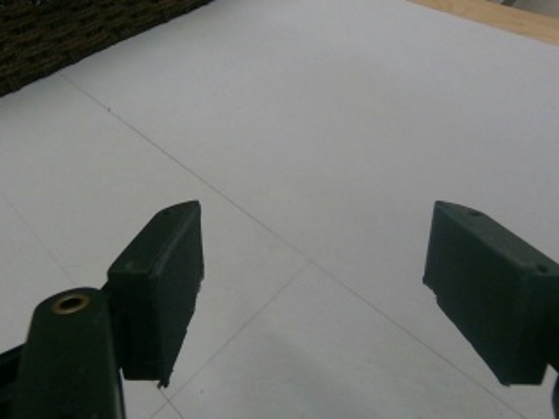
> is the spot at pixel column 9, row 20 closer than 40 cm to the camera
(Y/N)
Y
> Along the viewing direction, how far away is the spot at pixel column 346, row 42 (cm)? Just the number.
33.5
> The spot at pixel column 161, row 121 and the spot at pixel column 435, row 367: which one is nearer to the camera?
spot at pixel column 435, row 367
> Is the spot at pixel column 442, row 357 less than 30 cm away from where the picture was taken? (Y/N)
Y
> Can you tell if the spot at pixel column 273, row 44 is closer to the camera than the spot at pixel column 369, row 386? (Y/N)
N
